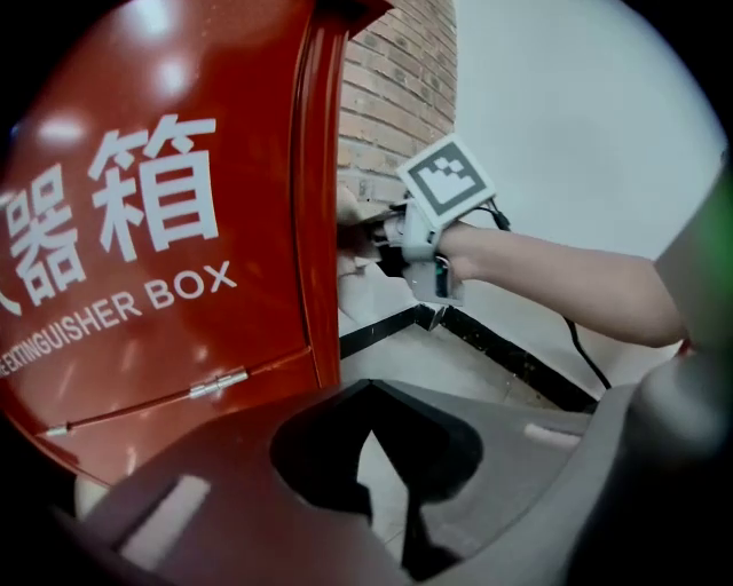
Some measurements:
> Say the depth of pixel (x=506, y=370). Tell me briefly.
Close to 445 millimetres.
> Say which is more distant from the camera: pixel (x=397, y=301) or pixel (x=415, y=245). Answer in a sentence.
Pixel (x=397, y=301) is deeper.
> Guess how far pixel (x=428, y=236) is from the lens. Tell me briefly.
Approximately 143 millimetres.
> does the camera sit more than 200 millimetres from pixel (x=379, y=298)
Yep.
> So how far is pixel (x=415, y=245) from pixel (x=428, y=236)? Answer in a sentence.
My estimate is 15 millimetres.
